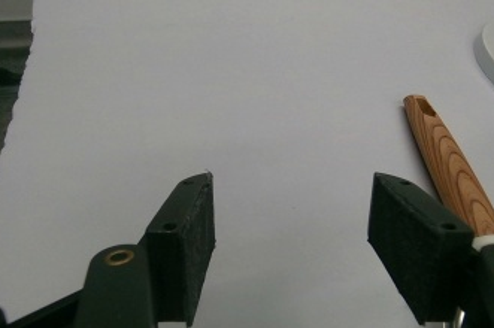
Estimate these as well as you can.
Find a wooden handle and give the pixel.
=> (x=454, y=167)
